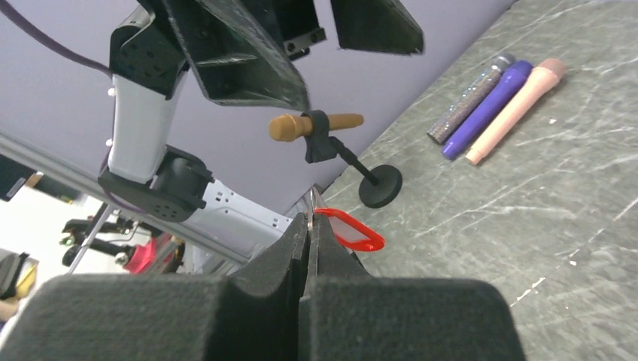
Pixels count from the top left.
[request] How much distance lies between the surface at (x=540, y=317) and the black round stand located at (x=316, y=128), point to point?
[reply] 18 inches.
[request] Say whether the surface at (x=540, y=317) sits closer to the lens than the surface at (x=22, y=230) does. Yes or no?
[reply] Yes.
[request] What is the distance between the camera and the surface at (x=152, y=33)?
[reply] 10 inches.
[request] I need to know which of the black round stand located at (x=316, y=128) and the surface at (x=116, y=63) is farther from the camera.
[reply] The black round stand located at (x=316, y=128).
